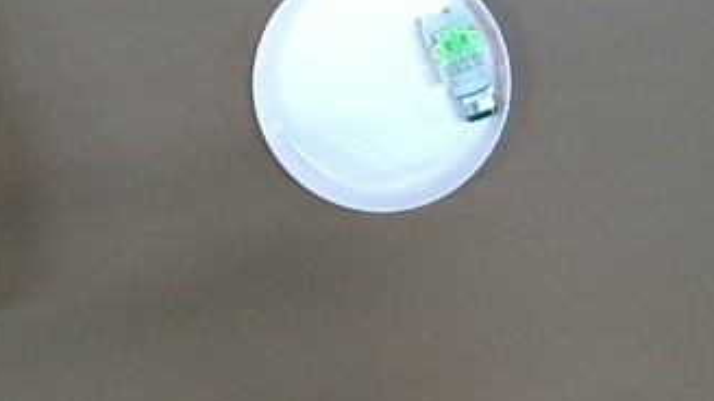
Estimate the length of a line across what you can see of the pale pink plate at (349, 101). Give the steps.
Actual size ≈ 18.4 cm
Opposite edges: (253, 83), (510, 83)
Size in pixels = 510 - 253 = 257 px
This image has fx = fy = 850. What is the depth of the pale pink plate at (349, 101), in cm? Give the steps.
Distance = focal length · actual size / size in pixels = 850 · 18.4 / 257 = 60.9 cm
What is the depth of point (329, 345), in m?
0.654
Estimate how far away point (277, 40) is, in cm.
61.1
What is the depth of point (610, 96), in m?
0.613
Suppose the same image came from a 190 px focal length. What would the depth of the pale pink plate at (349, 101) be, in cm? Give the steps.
Distance = focal length · actual size / size in pixels = 190 · 18.4 / 257 = 13.6 cm
